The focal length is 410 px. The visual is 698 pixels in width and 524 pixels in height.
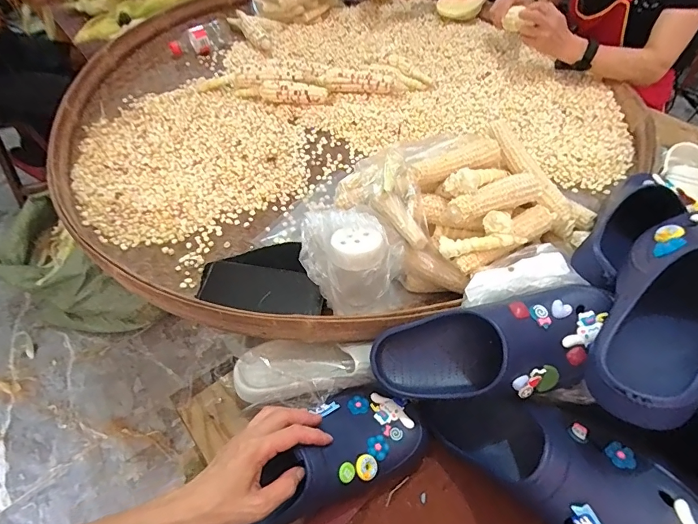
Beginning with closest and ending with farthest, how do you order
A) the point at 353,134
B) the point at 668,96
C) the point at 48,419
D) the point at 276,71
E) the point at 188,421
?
the point at 188,421, the point at 353,134, the point at 276,71, the point at 668,96, the point at 48,419

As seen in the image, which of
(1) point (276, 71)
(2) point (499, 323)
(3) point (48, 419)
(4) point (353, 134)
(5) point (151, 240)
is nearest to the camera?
(2) point (499, 323)

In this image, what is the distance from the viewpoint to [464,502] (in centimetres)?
48.3

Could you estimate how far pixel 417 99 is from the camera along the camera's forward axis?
915 millimetres

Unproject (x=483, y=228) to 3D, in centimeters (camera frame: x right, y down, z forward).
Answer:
(17.4, -4.4, 53.1)

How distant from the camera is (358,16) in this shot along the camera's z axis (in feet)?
3.998

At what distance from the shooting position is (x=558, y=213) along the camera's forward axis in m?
0.543

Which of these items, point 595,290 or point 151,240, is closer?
point 595,290

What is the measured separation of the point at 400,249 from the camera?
0.545 meters

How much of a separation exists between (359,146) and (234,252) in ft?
1.148

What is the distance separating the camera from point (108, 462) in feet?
3.865

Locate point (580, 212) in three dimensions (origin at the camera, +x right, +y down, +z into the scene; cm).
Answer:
(35.0, -7.5, 61.9)

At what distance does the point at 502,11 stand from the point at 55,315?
5.621 ft

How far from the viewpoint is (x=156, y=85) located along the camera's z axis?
3.758 ft

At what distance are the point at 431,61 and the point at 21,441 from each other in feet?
5.265

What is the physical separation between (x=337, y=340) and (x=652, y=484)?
0.340 metres

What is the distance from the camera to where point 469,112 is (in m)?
0.909

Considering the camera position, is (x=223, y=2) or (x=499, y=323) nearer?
(x=499, y=323)

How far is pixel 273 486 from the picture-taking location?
394mm

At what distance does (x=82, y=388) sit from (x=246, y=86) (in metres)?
1.090

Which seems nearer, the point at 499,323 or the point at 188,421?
the point at 499,323

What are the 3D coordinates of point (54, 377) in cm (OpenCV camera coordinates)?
(-98.2, 38.6, 136.6)

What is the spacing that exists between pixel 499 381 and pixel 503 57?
0.936m
